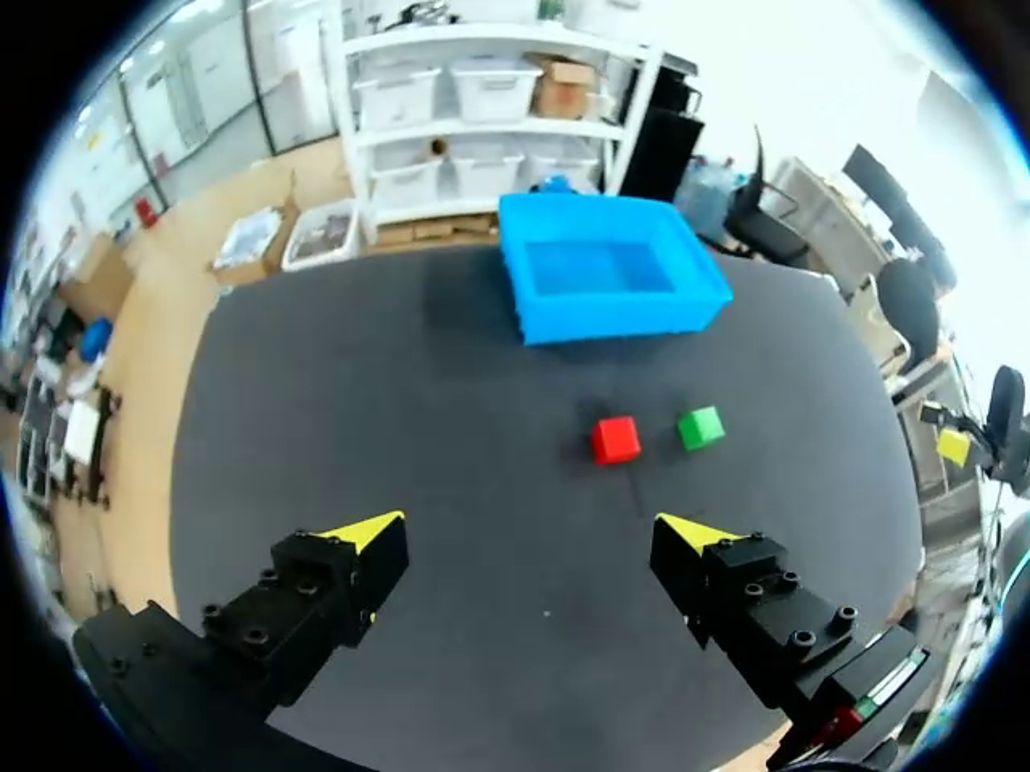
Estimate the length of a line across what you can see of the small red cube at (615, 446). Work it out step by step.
Physical size: about 3.7 cm
Opposite edges: (612, 419), (618, 463)
Size in pixels = sqrt((618 - 612)^2 + (463 - 419)^2) = 44 px
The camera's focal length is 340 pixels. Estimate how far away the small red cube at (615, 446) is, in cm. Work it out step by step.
Depth = focal length * physical size / size in pixels = 340 * 3.7 / 44 = 28.6 cm
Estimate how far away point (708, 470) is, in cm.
29.6
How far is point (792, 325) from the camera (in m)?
0.419
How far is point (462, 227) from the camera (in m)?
1.391
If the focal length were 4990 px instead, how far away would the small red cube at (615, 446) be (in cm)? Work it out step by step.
Depth = focal length * physical size / size in pixels = 4990 * 3.7 / 44 = 419.6 cm
